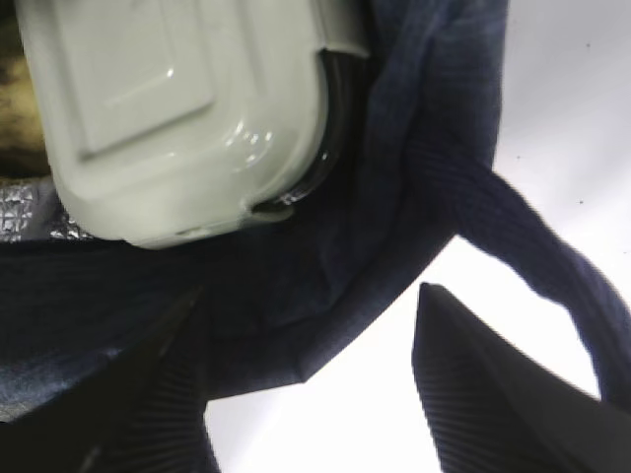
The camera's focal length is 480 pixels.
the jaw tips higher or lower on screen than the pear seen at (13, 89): Lower.
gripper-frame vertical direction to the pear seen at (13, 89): Up.
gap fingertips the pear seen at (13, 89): 131 mm.
